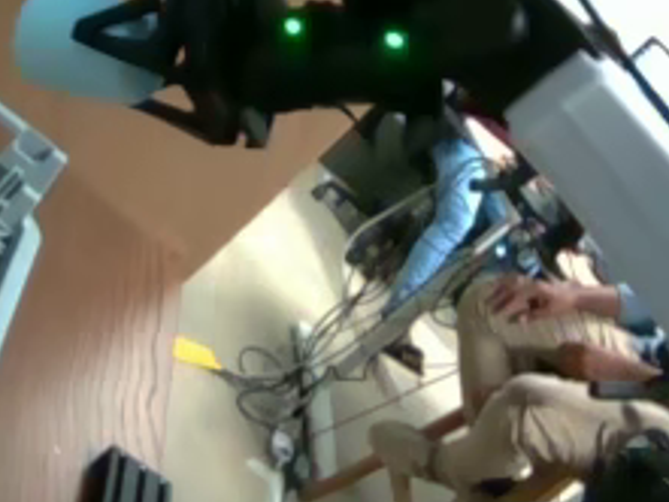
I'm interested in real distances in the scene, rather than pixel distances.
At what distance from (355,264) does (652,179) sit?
3337 mm

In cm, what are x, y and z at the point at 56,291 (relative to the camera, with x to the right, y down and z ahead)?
(-24.7, 3.7, 85.4)

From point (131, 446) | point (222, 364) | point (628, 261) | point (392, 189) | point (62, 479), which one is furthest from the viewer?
point (392, 189)

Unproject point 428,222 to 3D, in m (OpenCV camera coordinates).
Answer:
(0.292, -0.101, 3.320)

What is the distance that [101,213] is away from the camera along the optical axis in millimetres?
1005

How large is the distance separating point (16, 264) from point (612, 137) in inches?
19.37

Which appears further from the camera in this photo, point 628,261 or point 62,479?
point 62,479

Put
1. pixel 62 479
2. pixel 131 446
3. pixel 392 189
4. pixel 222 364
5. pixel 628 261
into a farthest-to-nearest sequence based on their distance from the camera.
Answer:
pixel 392 189
pixel 222 364
pixel 131 446
pixel 62 479
pixel 628 261

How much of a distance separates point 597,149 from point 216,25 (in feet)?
0.699

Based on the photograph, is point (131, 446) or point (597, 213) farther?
point (131, 446)

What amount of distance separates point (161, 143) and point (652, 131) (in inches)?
24.95

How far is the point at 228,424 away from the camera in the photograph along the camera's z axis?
2686 mm

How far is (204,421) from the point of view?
260.8 centimetres

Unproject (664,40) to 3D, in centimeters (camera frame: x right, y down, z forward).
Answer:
(114.0, -74.8, 362.0)

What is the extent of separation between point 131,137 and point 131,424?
12.72 inches

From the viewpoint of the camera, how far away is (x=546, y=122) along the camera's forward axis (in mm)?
481

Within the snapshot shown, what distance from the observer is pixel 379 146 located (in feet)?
12.144

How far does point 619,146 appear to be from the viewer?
46.9 cm

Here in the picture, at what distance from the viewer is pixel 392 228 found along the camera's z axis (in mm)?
3666

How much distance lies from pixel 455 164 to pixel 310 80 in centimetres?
269.1

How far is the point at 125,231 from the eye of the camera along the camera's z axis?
1.021 metres

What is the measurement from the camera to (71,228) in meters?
0.940

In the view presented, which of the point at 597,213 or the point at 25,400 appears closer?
the point at 597,213
